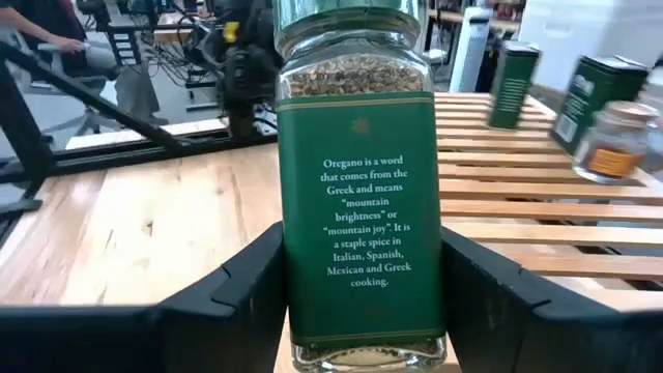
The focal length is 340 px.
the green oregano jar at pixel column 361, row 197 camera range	0.085 m
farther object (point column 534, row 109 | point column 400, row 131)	Point column 534, row 109
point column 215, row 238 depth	0.464 m
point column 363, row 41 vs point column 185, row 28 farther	Point column 185, row 28
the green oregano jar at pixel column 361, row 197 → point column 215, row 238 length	0.419 m
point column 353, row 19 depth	0.089 m
